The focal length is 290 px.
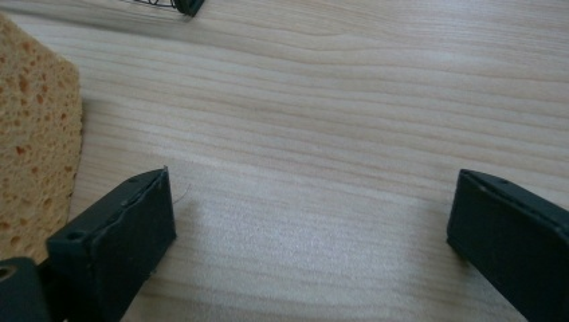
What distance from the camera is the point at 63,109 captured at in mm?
104

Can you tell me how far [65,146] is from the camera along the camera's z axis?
0.103 m

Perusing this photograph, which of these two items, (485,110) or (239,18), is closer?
(485,110)

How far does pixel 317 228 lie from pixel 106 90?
0.106 m

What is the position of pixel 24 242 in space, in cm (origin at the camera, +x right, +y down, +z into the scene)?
(-7.3, 2.3, 8.2)

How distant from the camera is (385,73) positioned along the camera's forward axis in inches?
5.01

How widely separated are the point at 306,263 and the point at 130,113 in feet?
0.301

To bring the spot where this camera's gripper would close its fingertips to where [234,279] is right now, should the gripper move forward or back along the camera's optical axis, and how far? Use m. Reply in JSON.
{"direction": "back", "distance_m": 0.021}

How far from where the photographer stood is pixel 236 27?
0.464ft

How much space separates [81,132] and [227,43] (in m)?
0.073

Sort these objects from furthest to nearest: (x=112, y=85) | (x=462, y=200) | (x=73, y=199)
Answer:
(x=112, y=85) → (x=73, y=199) → (x=462, y=200)

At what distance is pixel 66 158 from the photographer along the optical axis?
10.3cm

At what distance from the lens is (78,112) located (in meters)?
0.113

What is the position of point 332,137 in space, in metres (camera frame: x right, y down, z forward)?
(0.019, -0.009, 0.113)

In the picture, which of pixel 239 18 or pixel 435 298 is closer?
pixel 435 298

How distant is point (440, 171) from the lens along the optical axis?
0.347ft

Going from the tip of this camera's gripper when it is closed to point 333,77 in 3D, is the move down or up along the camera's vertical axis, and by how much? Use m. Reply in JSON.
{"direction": "up", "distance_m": 0.043}

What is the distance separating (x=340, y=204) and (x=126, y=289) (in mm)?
67

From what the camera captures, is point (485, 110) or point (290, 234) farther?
point (485, 110)

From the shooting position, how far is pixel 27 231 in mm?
83

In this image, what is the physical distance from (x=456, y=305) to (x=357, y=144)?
2.37 inches

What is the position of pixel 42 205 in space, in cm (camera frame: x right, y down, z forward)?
(-7.5, 1.4, 8.9)

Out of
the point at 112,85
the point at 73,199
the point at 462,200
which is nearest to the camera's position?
the point at 462,200

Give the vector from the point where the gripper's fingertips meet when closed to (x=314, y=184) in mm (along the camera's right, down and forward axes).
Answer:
(2, 2, -8)

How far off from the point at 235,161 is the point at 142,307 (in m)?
0.055

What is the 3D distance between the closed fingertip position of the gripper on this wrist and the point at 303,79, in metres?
0.044

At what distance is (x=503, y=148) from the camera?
0.360 ft
